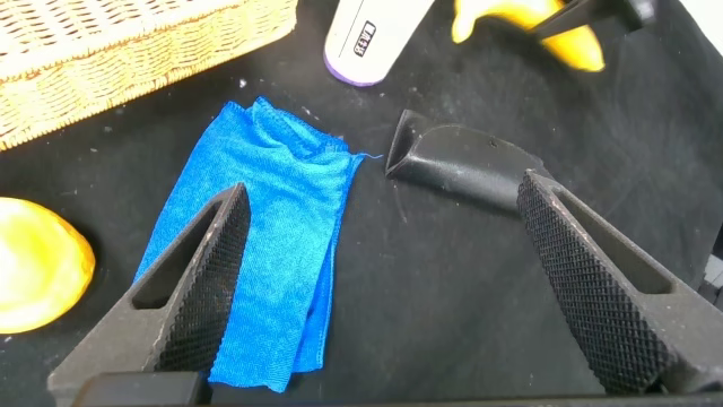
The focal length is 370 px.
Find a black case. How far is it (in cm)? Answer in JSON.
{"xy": [475, 170], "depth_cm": 30.7}
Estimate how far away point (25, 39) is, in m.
0.19
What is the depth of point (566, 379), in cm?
31.9
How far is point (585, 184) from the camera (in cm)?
40.1
